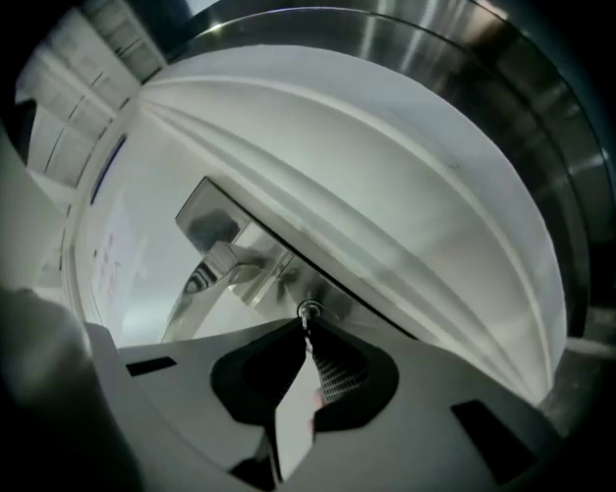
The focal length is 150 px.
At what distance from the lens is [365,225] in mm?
102

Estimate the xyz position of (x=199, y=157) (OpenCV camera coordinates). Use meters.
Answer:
(-0.150, -0.123, 0.160)

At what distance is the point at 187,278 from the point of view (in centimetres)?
14.6

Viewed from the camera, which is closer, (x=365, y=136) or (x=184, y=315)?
(x=184, y=315)

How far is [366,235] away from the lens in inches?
4.04

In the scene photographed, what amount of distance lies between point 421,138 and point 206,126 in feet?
0.74

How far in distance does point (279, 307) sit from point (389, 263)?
0.10m

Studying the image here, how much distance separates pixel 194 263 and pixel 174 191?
0.370 ft

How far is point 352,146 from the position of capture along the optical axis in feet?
0.32

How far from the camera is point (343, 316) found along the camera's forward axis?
119mm

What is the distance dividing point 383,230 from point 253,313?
139 millimetres

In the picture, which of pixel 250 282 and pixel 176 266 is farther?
pixel 176 266

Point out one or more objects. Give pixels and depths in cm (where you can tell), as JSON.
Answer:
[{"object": "steel lock plate", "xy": [282, 281], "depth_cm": 12.5}, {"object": "key", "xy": [306, 317]}]

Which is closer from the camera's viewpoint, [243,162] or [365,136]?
[365,136]

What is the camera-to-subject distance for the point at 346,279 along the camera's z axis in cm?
12.8

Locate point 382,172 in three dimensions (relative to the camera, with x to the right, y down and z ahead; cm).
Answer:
(5.4, -5.3, 9.4)

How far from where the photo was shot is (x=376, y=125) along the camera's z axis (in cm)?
9.1

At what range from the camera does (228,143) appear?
12.2 cm
